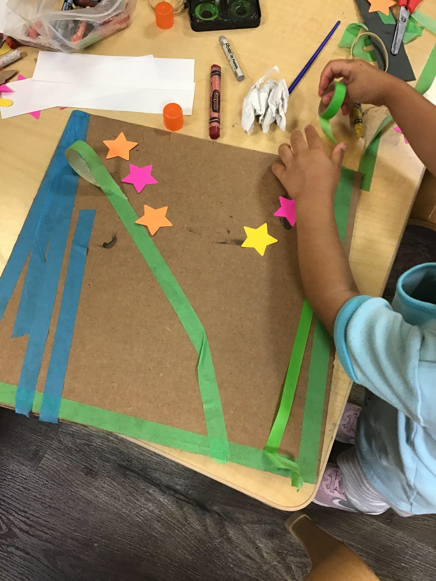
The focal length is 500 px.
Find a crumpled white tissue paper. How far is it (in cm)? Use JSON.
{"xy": [266, 104], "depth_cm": 65.7}
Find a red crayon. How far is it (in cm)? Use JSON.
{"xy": [215, 102], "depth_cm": 66.7}
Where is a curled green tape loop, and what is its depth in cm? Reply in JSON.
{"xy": [332, 110], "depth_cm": 64.7}
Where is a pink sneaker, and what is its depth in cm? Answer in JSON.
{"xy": [332, 490], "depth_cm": 83.0}
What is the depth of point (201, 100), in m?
0.69
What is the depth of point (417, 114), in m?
0.61
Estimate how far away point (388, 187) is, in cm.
62.8
